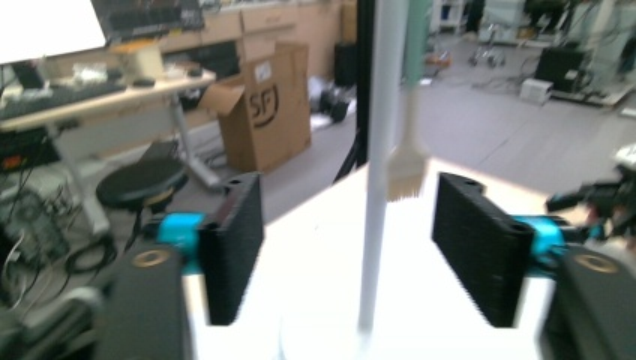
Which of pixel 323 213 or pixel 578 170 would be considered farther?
pixel 578 170

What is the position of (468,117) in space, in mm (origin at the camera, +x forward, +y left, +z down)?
(2756, -1278, -531)

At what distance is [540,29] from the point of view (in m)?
4.454

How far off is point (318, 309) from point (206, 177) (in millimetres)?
1645

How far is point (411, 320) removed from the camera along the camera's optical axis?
0.398 metres

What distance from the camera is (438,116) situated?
9.308 feet

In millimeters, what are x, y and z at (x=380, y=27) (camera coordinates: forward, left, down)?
(212, -40, -100)

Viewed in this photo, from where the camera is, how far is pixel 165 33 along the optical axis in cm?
167.3

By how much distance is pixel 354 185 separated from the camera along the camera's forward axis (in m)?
0.682

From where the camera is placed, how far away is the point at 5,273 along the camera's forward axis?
50.08 inches

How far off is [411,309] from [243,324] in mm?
215

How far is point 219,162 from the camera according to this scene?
219.3cm

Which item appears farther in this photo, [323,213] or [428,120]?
[428,120]

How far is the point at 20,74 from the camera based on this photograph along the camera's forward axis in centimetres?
134.6

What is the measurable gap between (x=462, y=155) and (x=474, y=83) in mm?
1783

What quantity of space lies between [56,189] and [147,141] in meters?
0.676

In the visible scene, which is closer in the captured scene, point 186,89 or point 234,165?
point 186,89
